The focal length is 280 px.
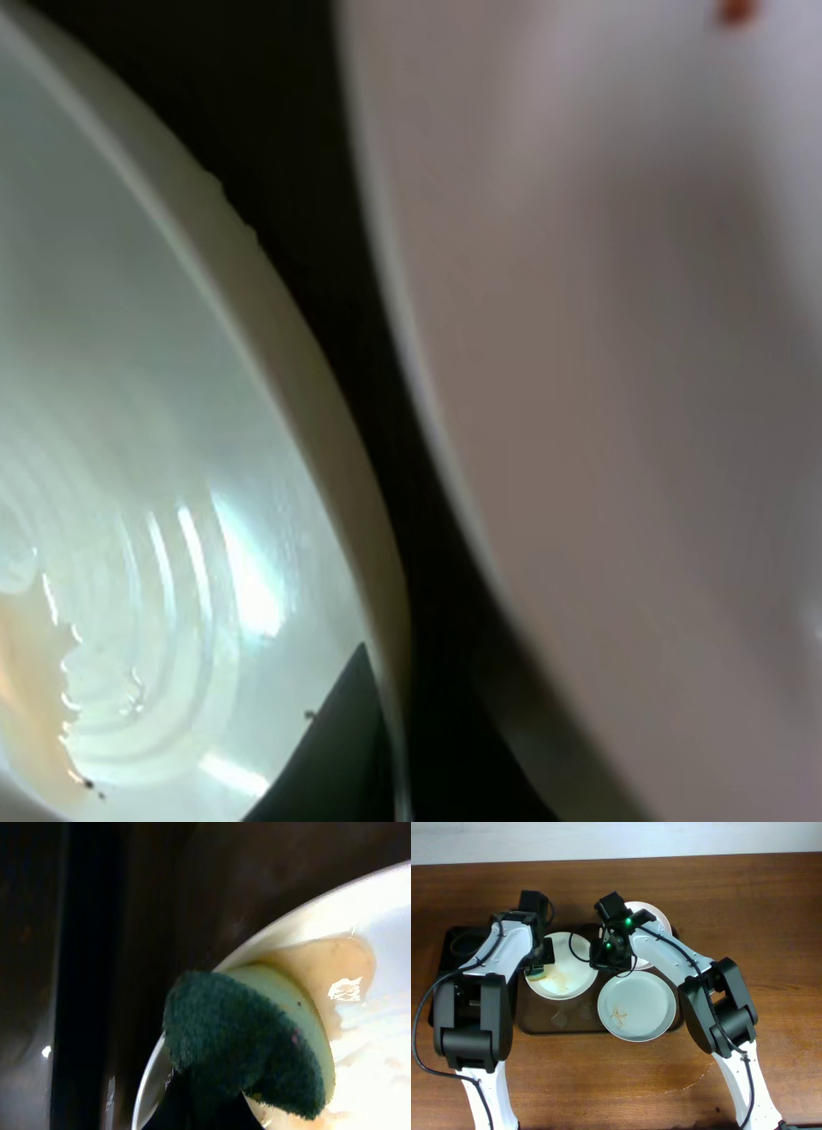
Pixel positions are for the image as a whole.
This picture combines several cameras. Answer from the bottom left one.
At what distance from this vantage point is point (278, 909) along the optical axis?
83 millimetres

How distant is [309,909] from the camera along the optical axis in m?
0.074

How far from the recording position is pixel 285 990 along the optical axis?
0.081 m

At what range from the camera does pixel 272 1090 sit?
81 millimetres

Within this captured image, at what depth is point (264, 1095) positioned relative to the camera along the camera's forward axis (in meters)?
0.081

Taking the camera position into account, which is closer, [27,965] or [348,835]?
[348,835]

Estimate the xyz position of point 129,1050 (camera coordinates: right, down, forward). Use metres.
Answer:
(-0.028, 0.027, 0.101)

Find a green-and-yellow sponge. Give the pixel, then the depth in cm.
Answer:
[250,1046], 7.6 cm

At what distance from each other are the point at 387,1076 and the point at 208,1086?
63 millimetres

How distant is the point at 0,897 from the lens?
0.095 m

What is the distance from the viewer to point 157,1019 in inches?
3.80

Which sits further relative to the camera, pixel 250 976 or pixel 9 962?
pixel 9 962

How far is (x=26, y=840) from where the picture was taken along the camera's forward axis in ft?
0.293

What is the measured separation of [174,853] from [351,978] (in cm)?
6.6

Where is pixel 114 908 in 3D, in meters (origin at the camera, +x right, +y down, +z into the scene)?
(-0.029, -0.022, 0.090)

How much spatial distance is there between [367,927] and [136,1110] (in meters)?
0.096

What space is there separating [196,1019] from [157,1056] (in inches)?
0.87
